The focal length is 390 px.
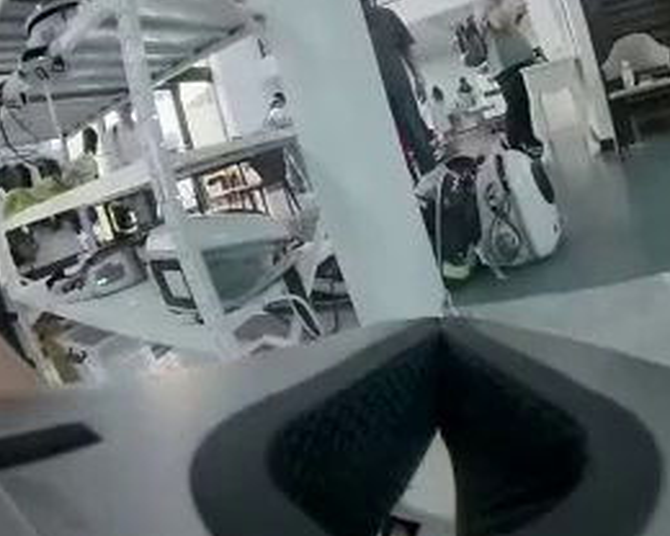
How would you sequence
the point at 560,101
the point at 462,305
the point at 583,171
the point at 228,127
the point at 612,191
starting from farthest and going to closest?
the point at 228,127 → the point at 560,101 → the point at 583,171 → the point at 612,191 → the point at 462,305

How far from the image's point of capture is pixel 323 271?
1.514 metres

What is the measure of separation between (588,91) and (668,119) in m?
0.635

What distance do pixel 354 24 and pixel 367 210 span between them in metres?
0.549

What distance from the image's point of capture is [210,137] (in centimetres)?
681.6

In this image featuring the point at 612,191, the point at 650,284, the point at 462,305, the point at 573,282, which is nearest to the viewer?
the point at 650,284

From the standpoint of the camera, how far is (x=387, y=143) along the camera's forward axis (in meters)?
1.101

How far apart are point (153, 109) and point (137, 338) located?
622 mm

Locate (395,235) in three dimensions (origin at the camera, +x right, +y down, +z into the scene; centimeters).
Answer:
(16.9, -8.7, 112.3)

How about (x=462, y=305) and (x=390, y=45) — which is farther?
(x=390, y=45)

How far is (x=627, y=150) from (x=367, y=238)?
1.925 meters

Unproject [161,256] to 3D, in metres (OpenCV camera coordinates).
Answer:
(-0.444, -0.012, 1.041)

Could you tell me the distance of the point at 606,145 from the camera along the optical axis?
203.5 centimetres

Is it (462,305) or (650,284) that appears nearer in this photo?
(650,284)

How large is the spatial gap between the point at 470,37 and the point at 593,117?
1149 mm

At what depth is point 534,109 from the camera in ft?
8.098

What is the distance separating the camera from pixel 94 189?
103.8 cm

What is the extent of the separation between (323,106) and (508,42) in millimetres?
2167

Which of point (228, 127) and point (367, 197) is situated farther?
point (228, 127)

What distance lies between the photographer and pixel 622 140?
6.358ft

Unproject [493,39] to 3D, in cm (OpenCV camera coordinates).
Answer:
(111.1, -161.7, 230.8)

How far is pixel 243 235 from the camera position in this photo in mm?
1034

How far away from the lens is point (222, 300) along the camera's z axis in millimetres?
1004
